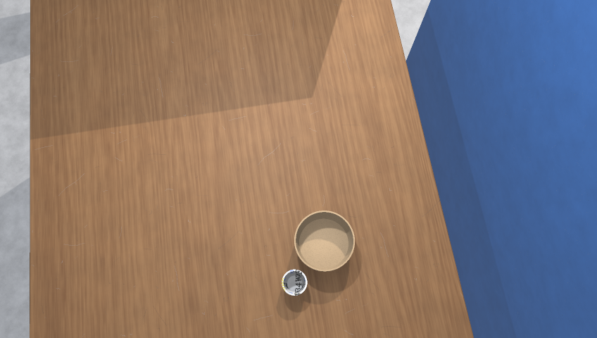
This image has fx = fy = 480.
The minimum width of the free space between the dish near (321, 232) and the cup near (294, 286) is 0.014 metres.
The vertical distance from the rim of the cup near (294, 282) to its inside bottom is 0.030 metres.
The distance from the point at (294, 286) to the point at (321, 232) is 0.111 metres.
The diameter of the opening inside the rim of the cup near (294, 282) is 0.039 metres.
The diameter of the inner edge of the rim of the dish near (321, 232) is 0.104 metres.
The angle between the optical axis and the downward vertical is 16 degrees.
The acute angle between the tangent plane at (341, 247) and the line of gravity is 90 degrees.
